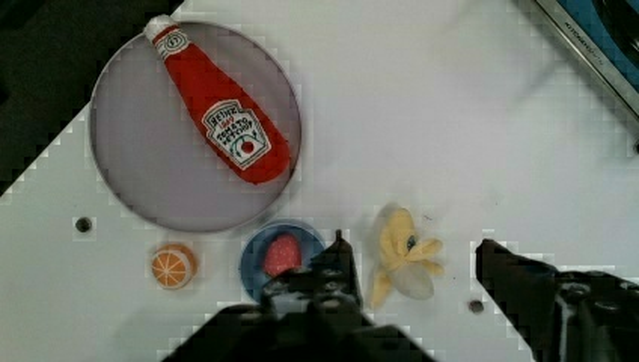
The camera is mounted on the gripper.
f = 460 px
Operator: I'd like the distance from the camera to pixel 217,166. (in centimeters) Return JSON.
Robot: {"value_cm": 56}
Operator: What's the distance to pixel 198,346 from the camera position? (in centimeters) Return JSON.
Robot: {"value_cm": 9}
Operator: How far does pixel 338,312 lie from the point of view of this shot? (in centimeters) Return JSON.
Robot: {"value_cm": 11}
